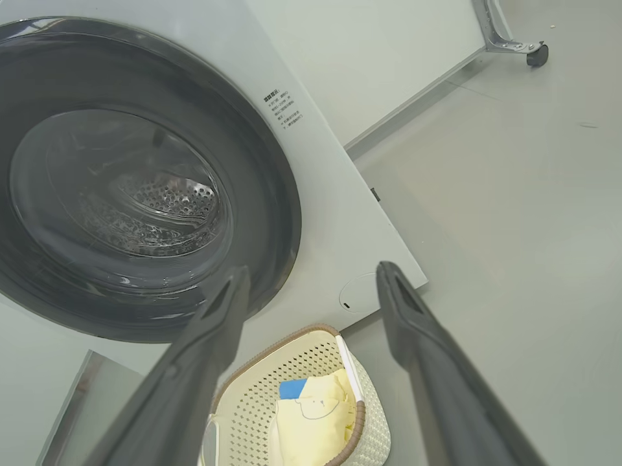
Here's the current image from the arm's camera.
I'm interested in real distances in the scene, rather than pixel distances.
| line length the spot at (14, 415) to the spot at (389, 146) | 58.1 inches |
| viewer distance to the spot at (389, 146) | 42.4 inches |
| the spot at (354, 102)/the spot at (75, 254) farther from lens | The spot at (354, 102) |
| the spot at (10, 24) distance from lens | 11.6 inches |
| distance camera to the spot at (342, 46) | 36.1 inches |
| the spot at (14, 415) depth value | 38.3 inches |
